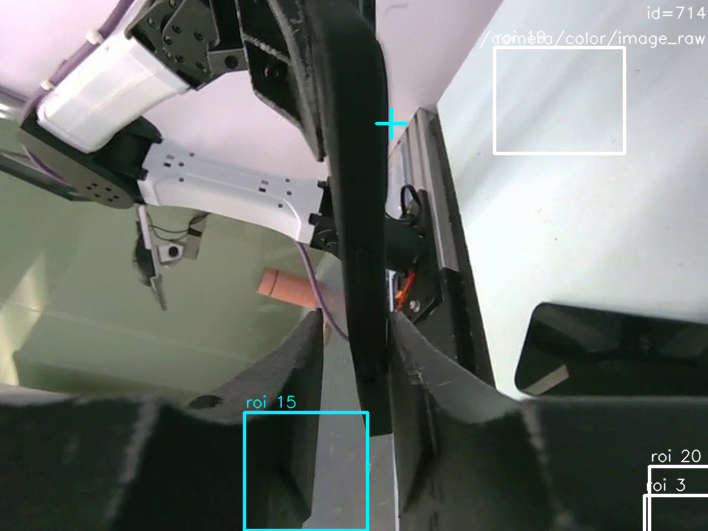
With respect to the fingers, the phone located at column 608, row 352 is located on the right.
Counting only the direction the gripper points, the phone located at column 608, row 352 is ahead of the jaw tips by 4.5 centimeters.
